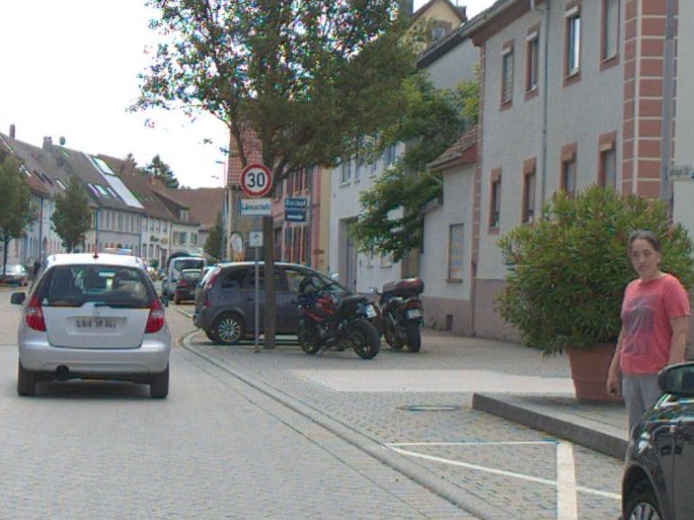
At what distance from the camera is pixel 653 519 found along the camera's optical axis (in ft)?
23.2

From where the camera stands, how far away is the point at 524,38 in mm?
36063

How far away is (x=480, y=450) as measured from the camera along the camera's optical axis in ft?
43.2

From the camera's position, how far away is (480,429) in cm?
1487

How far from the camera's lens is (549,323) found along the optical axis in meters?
16.5

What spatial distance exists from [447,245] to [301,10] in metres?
15.9

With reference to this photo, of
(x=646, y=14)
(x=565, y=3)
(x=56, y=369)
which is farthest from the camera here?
(x=565, y=3)

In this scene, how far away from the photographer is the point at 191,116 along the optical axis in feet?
103

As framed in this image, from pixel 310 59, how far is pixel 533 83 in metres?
8.40

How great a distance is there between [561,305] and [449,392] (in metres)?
3.48

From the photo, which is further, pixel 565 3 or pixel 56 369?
pixel 565 3

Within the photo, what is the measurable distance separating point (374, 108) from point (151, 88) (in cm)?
416

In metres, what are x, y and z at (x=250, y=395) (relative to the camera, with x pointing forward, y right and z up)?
(19.44, -1.14, -1.53)

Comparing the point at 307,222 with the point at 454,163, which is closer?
the point at 454,163

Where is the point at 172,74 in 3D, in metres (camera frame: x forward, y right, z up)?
(29.82, -3.18, 3.24)

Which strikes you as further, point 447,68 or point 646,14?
point 447,68

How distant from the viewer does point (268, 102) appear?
28.5 m

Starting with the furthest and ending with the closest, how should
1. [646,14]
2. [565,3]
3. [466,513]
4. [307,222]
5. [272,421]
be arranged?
1. [307,222]
2. [565,3]
3. [646,14]
4. [272,421]
5. [466,513]

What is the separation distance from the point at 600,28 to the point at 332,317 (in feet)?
23.6

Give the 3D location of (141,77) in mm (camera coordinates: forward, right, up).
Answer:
(30475, -3854, 3270)

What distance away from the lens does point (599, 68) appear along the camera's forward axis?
1188 inches

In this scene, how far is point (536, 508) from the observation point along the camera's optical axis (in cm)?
1007

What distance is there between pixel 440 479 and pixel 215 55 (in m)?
20.3
